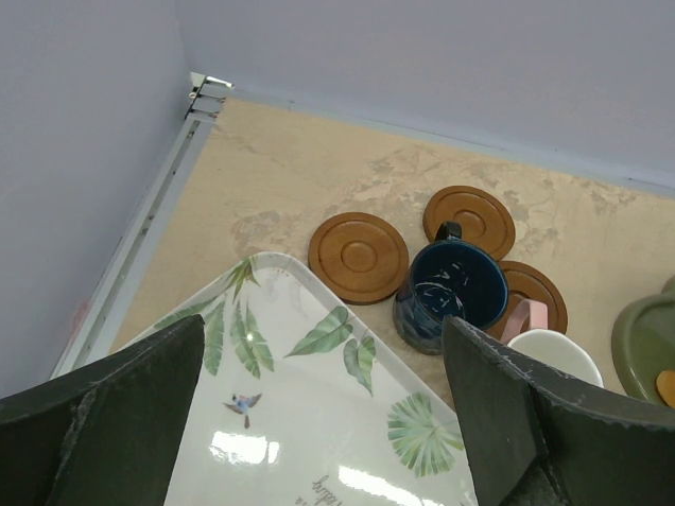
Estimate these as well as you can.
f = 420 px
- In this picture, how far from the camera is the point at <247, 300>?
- Roughly 41.3 cm.
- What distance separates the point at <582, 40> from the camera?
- That's 44.3 cm.
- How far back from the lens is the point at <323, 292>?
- The point at <323, 292> sits about 41.6 cm away.
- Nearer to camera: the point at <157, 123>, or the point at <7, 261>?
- Closer: the point at <7, 261>
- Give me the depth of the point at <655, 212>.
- Roughly 54.0 cm from the viewpoint.
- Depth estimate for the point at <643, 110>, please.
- The depth is 49.5 cm.
